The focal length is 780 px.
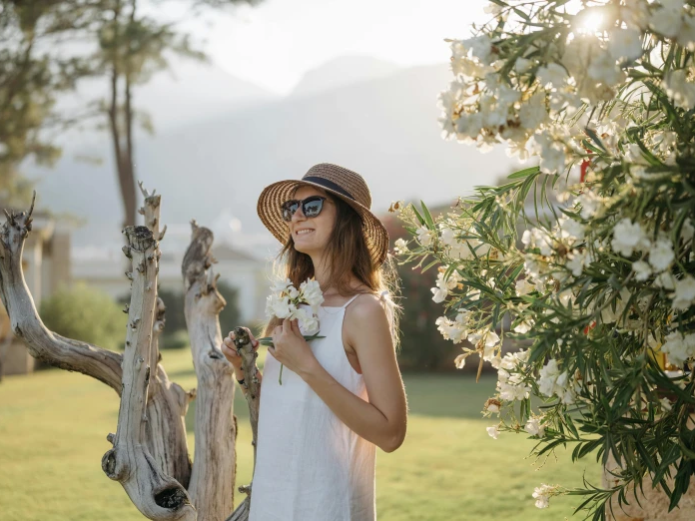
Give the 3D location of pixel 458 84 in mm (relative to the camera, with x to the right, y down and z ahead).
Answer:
(273, -433, 1918)

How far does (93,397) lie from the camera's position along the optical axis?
11542 millimetres

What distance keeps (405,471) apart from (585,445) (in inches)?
181

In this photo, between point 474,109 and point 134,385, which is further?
point 134,385

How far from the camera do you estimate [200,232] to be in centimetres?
461

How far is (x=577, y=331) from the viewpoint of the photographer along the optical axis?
2.03 meters

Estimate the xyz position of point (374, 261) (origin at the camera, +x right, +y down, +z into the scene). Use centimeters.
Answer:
(10, 1, 276)

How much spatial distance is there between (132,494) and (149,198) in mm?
1287

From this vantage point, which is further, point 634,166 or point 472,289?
point 472,289

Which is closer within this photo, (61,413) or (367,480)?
(367,480)

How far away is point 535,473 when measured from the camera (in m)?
6.33

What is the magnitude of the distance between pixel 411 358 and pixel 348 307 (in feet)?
43.3

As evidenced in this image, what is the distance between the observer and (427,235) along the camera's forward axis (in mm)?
2637

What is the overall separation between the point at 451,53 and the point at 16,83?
22812 millimetres

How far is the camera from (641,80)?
6.61 ft

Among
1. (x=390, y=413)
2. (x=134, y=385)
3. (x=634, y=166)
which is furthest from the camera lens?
(x=134, y=385)

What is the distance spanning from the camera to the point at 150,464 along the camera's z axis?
10.5 ft

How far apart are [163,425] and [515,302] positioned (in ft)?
6.68

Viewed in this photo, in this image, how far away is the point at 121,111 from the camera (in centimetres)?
2431

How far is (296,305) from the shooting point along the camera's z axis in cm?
239

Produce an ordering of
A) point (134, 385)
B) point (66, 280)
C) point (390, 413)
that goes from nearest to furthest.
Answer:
point (390, 413) < point (134, 385) < point (66, 280)

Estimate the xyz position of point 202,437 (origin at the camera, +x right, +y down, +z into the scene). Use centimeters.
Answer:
(-73, 89, 390)

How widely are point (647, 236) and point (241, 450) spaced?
6625 millimetres
